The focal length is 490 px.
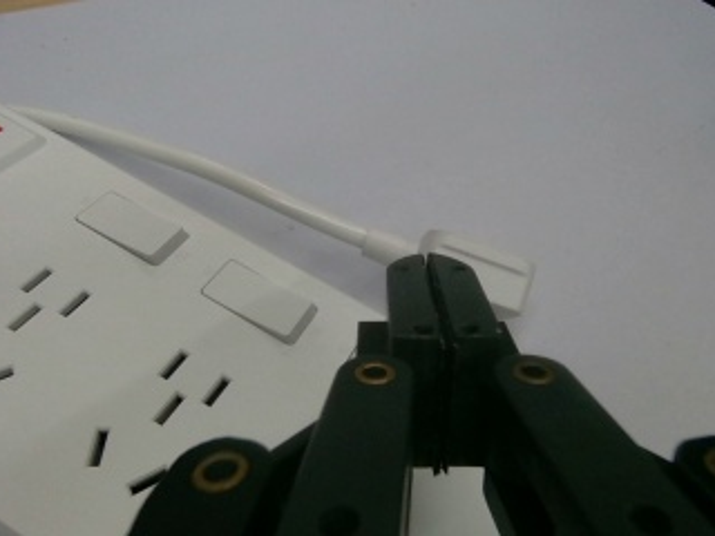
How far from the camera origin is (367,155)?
8.34 inches

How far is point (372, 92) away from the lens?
0.238m

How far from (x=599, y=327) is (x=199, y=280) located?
0.142 meters

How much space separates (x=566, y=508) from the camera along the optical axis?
0.051m

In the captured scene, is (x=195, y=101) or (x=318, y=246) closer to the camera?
(x=318, y=246)

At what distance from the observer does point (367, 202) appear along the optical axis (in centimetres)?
19.5

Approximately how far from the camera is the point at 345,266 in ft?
0.576

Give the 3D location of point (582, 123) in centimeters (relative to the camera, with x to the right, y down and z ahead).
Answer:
(11.9, -7.7, 25.2)

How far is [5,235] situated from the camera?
0.439 feet

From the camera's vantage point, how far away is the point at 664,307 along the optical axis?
188 mm

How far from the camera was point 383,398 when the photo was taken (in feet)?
0.213

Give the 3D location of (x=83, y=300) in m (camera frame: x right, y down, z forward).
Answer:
(-0.071, 0.008, 0.128)

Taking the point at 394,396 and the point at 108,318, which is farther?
the point at 108,318

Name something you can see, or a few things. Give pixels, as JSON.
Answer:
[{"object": "white plug", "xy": [488, 271]}]

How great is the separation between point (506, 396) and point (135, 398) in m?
0.088

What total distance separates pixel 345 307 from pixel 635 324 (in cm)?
11.8

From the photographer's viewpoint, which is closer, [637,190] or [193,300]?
[193,300]

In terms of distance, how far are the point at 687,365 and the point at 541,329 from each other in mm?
56
